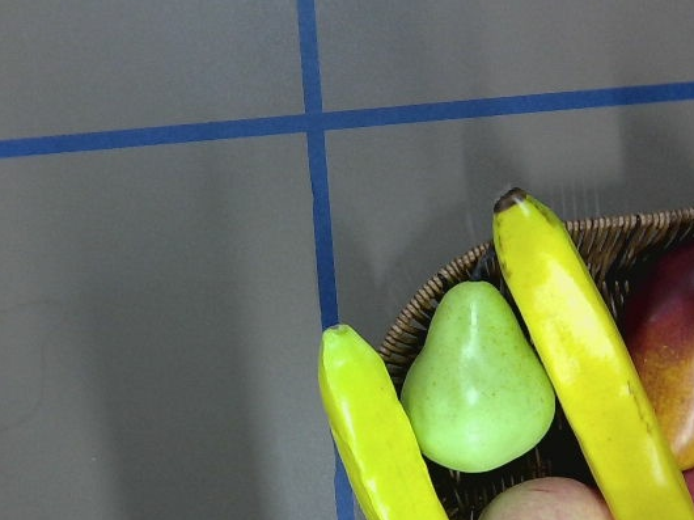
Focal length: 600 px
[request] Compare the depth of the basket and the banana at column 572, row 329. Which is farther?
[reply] The basket.
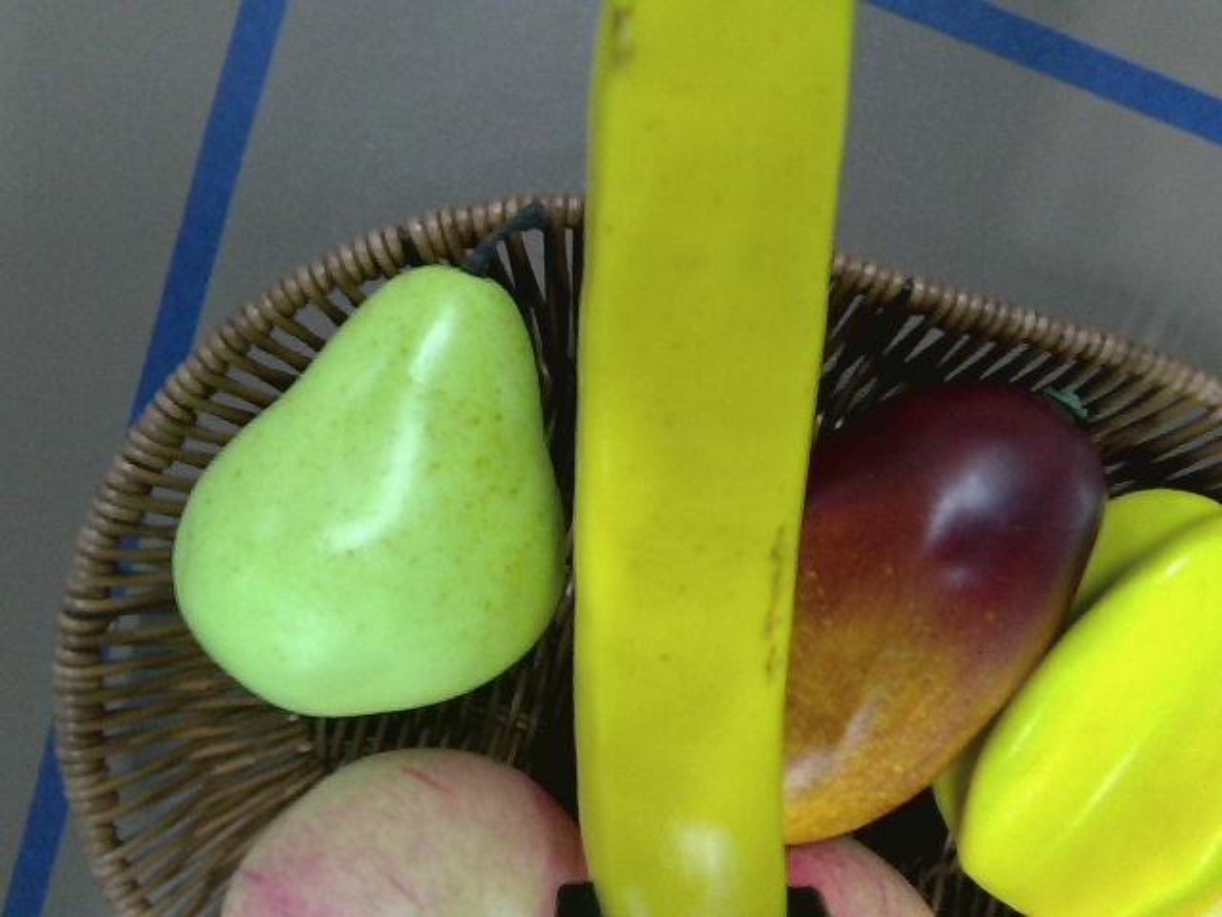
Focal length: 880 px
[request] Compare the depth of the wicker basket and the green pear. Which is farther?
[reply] The wicker basket.
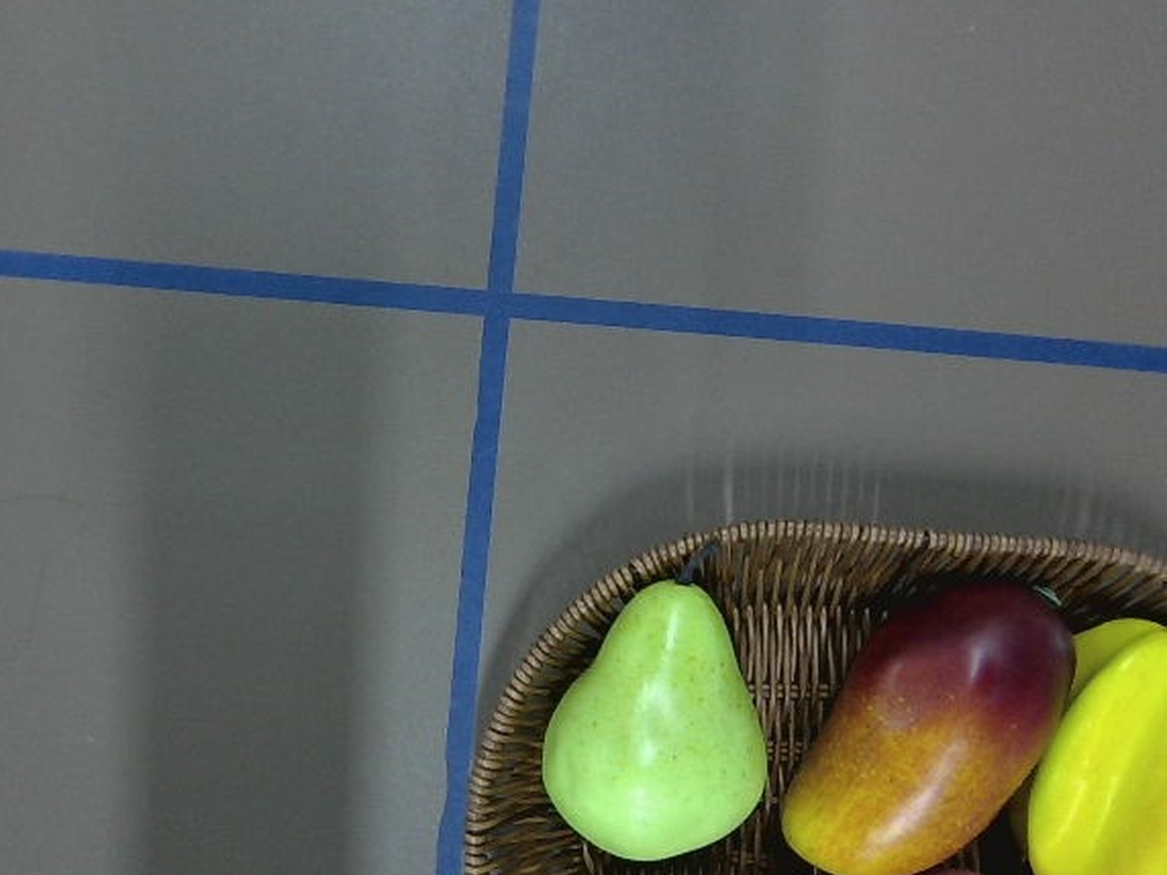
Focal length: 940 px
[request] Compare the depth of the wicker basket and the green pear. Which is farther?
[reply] The wicker basket.
